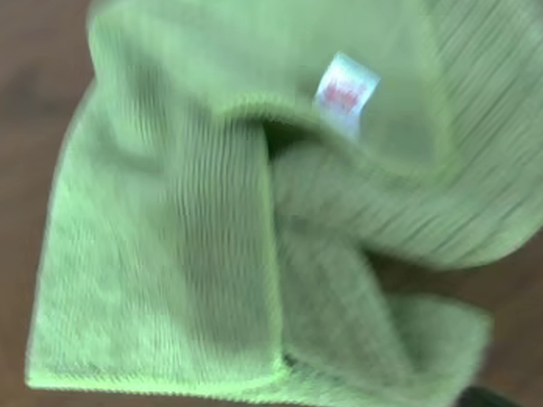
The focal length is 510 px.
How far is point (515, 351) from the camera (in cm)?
16.5
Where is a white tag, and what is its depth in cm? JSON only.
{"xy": [347, 89], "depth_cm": 20.0}
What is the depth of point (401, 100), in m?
0.193
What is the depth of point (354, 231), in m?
0.172
